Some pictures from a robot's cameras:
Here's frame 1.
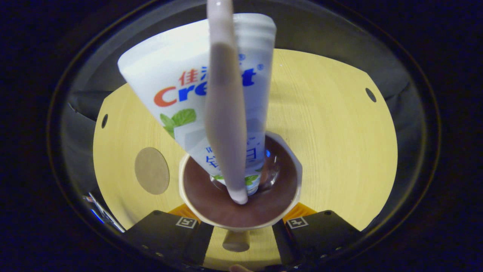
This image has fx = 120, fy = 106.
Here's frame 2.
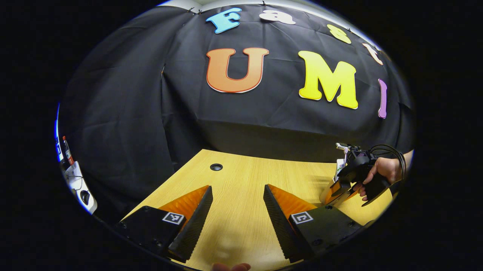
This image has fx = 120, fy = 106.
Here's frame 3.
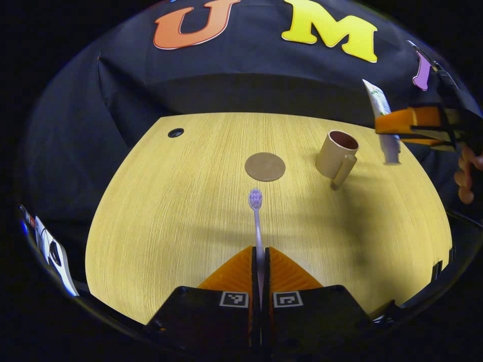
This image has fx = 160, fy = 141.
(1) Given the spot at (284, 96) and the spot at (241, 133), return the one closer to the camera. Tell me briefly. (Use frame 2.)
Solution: The spot at (284, 96) is in front.
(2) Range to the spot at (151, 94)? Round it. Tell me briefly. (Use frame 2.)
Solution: The spot at (151, 94) sits about 42 cm away.
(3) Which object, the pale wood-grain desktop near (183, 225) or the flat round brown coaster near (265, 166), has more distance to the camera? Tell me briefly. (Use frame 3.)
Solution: The flat round brown coaster is deeper.
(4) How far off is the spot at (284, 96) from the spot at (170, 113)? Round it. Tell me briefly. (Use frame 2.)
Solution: Best guess: 54 cm.
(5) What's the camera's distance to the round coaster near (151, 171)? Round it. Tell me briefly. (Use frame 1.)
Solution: 17 cm from the camera.
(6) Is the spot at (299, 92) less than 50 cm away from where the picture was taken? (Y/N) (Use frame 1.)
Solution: Y
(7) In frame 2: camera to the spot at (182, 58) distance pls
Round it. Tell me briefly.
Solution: It's about 42 cm away.
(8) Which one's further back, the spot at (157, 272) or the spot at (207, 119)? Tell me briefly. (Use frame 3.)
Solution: The spot at (207, 119) sits farther back.
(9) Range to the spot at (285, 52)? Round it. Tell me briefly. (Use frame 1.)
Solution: Estimated at 23 cm.
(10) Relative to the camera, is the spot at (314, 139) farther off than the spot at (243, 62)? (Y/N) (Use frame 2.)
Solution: Y
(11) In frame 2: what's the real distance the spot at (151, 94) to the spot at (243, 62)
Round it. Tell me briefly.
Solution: Roughly 45 cm in a straight line.
